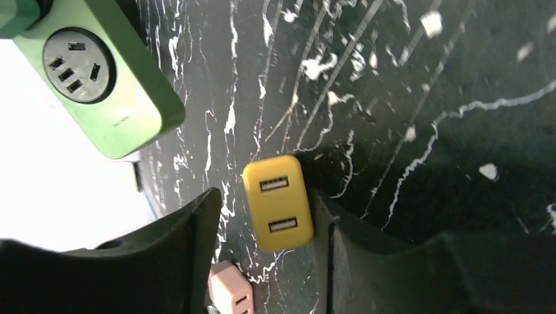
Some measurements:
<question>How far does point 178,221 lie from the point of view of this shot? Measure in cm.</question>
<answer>approximately 9.5 centimeters</answer>
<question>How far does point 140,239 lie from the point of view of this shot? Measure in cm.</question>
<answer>approximately 8.0 centimeters</answer>
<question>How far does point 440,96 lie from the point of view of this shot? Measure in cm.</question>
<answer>approximately 9.1 centimeters</answer>
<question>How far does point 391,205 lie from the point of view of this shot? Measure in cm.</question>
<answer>approximately 11.6 centimeters</answer>
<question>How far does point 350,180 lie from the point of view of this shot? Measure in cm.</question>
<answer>approximately 13.1 centimeters</answer>
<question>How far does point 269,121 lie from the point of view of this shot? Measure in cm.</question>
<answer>approximately 17.4 centimeters</answer>
